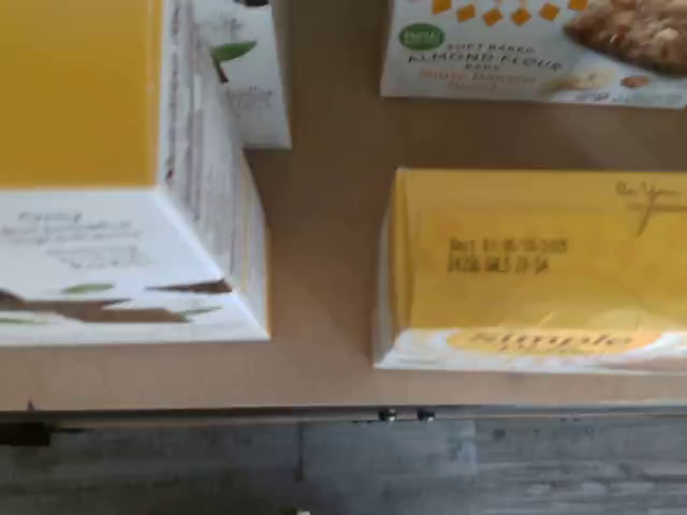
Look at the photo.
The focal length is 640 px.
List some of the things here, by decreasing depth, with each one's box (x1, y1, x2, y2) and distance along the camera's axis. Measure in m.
1. yellow and white box: [381, 0, 687, 108], 0.283 m
2. yellow and white box: [195, 0, 292, 148], 0.227 m
3. yellow and white box: [374, 170, 687, 373], 0.167 m
4. yellow and white box: [0, 0, 268, 345], 0.117 m

